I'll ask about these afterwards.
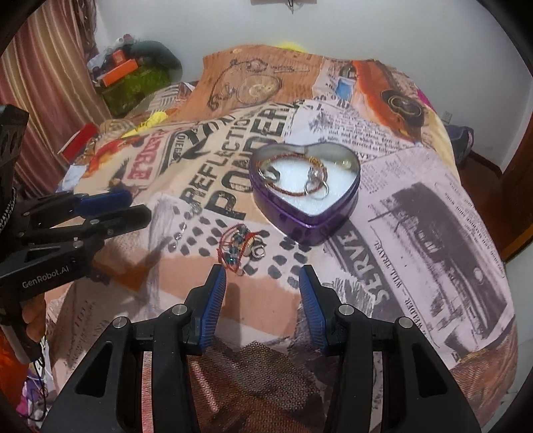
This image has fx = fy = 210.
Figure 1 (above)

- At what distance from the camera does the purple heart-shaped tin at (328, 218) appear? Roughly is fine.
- 14 cm
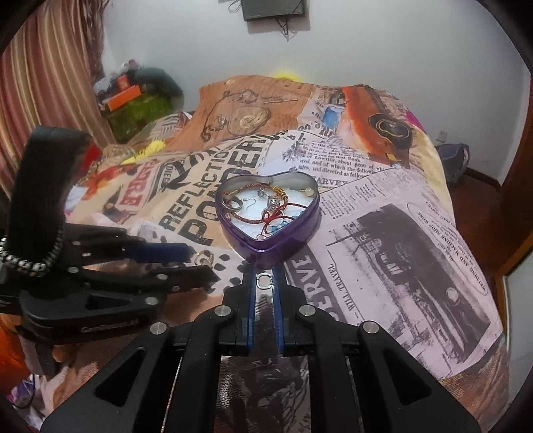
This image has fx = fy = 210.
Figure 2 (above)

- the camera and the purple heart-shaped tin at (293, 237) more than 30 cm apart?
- no
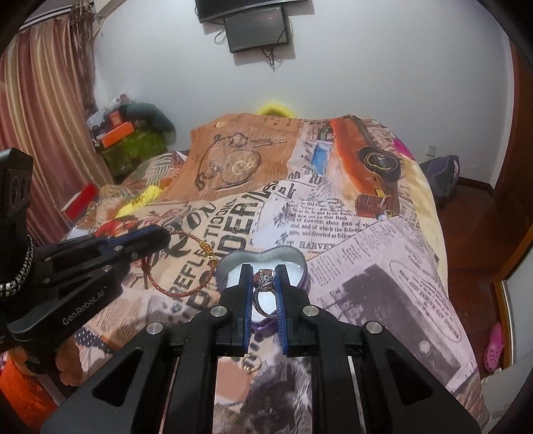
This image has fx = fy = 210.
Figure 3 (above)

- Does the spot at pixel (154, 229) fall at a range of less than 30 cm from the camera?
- yes
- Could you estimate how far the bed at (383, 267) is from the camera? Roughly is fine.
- 21 cm
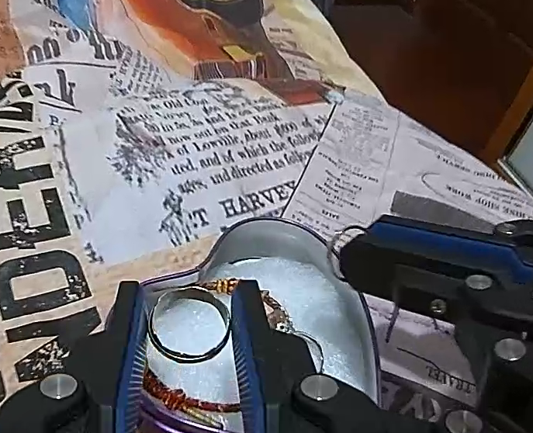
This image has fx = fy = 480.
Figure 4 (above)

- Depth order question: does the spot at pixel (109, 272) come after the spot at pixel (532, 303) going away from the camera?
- yes
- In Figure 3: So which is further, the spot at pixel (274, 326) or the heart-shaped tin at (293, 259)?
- the heart-shaped tin at (293, 259)
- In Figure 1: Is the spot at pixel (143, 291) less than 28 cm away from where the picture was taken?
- yes
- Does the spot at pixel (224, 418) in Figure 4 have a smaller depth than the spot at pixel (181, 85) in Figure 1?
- yes
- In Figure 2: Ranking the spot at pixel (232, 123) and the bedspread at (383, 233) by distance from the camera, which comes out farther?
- the spot at pixel (232, 123)
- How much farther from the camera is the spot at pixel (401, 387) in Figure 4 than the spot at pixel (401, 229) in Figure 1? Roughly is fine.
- 4 cm
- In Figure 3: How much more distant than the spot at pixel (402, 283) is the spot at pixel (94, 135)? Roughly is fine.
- 106 cm
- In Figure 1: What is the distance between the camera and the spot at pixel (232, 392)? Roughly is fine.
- 8 cm
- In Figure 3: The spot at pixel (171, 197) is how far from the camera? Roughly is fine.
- 59 cm
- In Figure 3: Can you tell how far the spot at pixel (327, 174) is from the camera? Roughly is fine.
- 51 cm
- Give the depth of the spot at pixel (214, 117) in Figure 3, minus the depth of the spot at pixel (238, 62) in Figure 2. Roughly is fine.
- 30 cm
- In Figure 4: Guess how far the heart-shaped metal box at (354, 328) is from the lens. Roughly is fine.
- 18 cm
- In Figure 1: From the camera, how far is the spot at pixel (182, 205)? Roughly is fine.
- 19 cm
